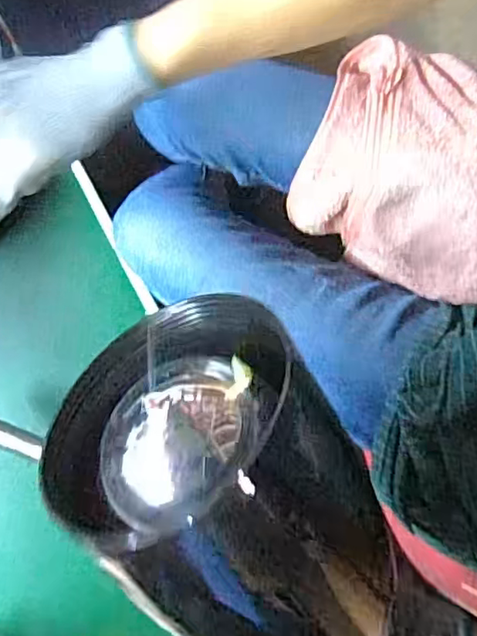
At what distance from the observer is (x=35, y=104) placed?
0.32 meters

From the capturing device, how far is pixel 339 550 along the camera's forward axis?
337mm

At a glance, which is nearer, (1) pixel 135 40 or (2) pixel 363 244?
(1) pixel 135 40

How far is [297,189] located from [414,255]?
11.8 centimetres

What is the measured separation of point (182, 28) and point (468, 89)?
26.9cm

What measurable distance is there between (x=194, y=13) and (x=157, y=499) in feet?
0.88

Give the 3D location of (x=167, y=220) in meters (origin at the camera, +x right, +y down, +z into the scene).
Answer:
(-0.060, -0.084, 0.476)

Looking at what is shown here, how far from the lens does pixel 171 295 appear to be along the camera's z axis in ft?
1.57

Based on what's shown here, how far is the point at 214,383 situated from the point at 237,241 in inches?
8.35

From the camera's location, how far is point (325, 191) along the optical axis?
1.593 ft

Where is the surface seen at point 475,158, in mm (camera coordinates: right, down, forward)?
(183, -128, 458)

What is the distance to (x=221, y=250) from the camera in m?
0.48

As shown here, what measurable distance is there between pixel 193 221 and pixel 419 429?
0.23 meters

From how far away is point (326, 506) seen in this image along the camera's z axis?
1.137 ft

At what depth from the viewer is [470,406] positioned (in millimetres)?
463

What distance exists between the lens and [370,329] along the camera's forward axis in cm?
50.7

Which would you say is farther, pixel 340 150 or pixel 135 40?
pixel 340 150

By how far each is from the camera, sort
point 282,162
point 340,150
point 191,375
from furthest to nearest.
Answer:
point 282,162 → point 340,150 → point 191,375

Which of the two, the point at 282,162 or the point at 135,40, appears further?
the point at 282,162

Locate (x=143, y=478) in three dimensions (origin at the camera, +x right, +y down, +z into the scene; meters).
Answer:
(-0.046, 0.072, 0.286)

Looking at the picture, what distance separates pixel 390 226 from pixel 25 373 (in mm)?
343

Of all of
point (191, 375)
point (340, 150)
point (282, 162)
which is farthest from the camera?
point (282, 162)

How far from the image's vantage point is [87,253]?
52.3 centimetres
